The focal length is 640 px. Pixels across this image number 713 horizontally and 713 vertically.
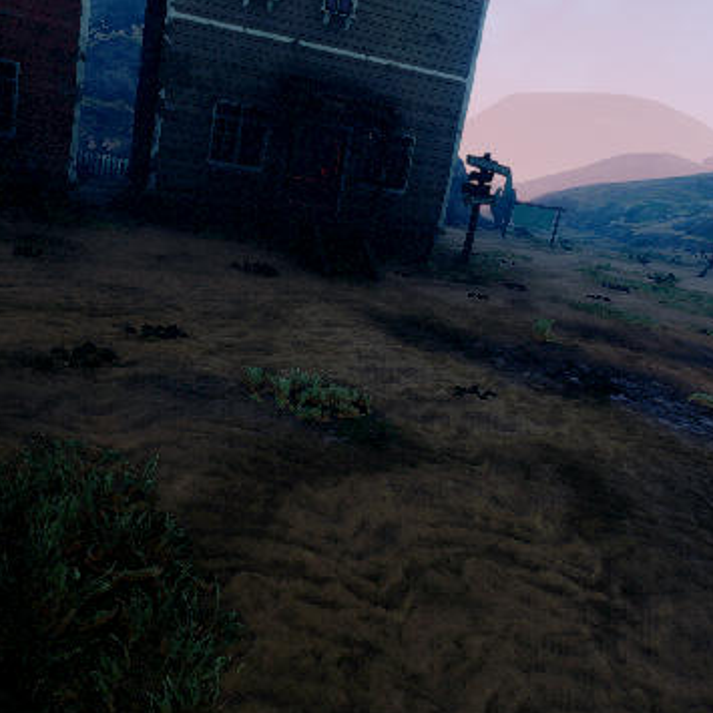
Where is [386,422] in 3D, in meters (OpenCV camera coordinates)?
(0.23, 0.56, 5.72)

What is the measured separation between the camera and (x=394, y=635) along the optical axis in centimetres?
329

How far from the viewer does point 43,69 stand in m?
12.5

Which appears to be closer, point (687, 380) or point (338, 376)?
point (338, 376)

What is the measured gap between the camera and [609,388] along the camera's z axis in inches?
334

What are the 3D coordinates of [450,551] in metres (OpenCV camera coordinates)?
(0.54, 1.16, 4.08)

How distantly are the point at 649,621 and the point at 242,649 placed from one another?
232 cm

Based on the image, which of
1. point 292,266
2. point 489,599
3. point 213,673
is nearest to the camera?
point 213,673

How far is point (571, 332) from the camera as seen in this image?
472 inches

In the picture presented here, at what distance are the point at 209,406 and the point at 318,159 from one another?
746 inches

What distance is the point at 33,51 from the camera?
40.1ft

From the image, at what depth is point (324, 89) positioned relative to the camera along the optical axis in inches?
543

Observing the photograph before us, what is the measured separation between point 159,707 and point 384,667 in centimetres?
102

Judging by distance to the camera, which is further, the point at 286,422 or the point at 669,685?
the point at 286,422

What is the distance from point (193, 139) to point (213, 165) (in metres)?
0.77

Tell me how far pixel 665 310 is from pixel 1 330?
16874mm

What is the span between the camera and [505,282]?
680 inches

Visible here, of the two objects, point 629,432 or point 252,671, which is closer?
point 252,671

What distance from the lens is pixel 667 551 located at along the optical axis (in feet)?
15.4

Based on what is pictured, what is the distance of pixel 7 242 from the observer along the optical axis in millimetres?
10212

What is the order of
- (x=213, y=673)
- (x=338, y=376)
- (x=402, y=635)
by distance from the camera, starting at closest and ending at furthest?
1. (x=213, y=673)
2. (x=402, y=635)
3. (x=338, y=376)

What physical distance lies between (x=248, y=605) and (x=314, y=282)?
9493 mm

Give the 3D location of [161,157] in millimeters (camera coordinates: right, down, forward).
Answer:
(-4661, -4748, 14551)
